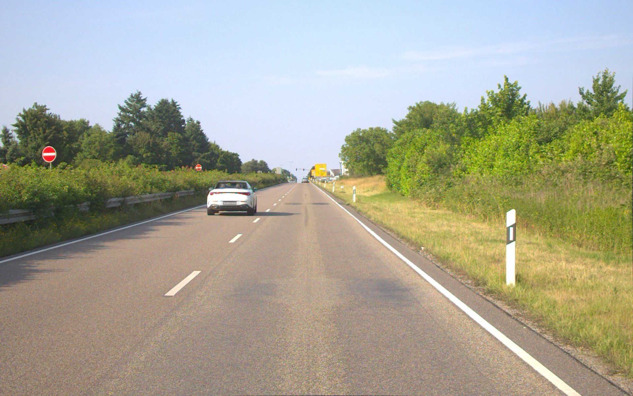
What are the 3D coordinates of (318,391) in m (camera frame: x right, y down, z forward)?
(0.03, 1.43, 8.21)

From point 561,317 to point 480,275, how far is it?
5468mm

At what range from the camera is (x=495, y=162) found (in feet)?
183

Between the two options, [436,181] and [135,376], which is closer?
[135,376]

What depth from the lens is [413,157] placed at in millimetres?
79943

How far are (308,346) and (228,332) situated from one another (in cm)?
108

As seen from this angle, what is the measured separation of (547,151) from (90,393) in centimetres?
4496

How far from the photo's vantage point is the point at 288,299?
14197mm

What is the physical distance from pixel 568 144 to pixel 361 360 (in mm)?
42391

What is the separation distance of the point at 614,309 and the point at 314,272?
635 centimetres

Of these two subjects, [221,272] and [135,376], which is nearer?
[135,376]

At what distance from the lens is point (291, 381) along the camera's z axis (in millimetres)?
8563

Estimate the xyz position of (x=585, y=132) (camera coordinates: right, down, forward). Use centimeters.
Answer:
(1219, -272, 5075)

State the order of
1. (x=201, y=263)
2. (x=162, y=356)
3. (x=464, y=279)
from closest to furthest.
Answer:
(x=162, y=356) < (x=464, y=279) < (x=201, y=263)

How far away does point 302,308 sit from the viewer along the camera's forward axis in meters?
13.3

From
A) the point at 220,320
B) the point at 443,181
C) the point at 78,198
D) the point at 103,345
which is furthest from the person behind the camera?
the point at 443,181

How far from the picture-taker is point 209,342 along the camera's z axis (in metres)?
10.6

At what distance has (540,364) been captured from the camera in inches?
373

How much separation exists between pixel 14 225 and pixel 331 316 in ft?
46.8

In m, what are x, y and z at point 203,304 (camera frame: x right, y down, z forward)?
(-1.35, 1.32, 13.68)

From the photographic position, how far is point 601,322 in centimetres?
1205

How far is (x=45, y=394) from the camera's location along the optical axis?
26.2 feet

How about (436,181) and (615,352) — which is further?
(436,181)
